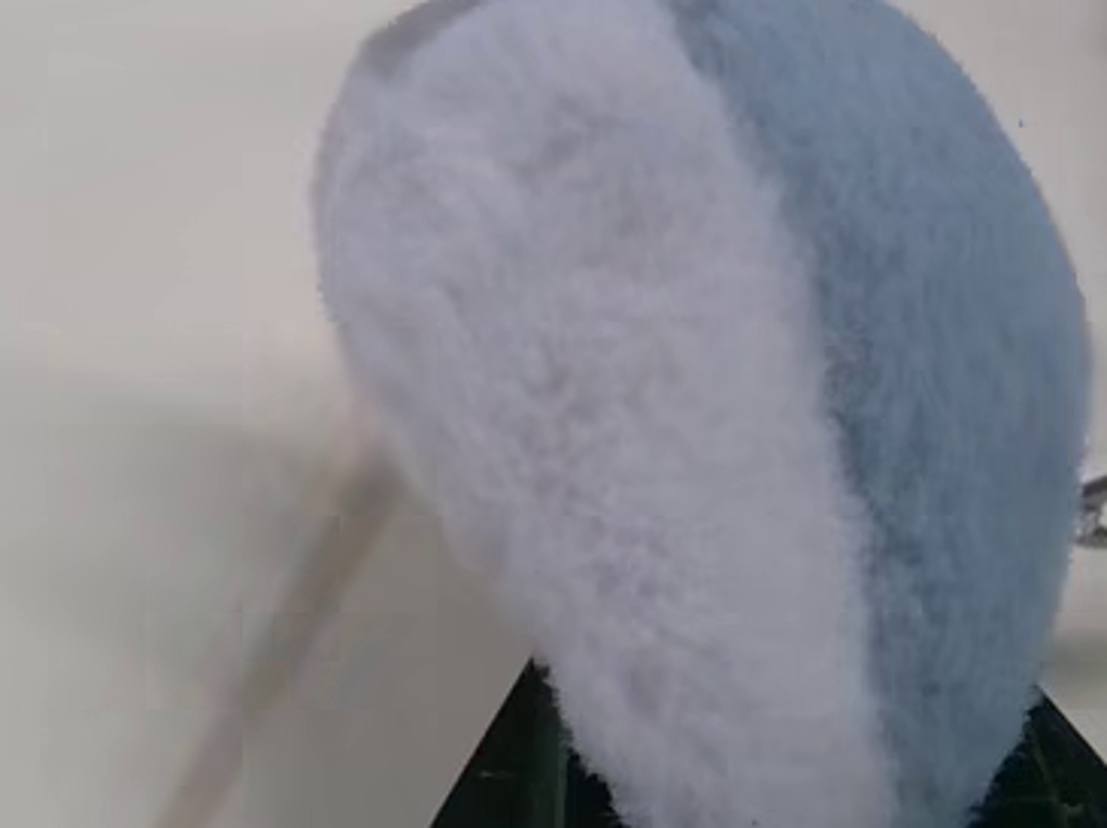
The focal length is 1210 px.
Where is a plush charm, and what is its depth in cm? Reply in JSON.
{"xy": [702, 283], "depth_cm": 6.1}
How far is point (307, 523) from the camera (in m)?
0.160
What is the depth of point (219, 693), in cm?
15.3
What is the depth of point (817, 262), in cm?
6.2
